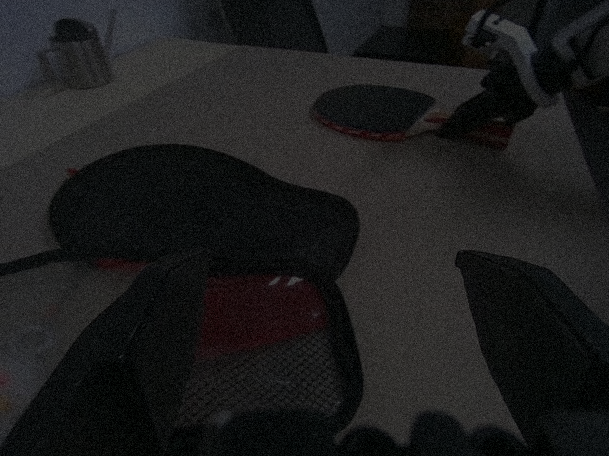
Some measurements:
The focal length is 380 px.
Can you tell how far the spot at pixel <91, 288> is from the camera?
Close to 0.286 m.
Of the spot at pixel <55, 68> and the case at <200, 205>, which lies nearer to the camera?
Looks like the case at <200, 205>.
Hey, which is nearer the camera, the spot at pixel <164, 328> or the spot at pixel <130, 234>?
Pretty sure it's the spot at pixel <164, 328>.
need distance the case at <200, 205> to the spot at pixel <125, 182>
0.095 m
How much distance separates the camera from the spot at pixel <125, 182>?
Roughly 0.388 m from the viewpoint.
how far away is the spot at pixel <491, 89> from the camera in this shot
About 0.401 m.
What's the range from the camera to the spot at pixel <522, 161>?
I'd say 0.410 m.
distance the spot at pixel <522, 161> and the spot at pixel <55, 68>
Roughly 0.747 m.
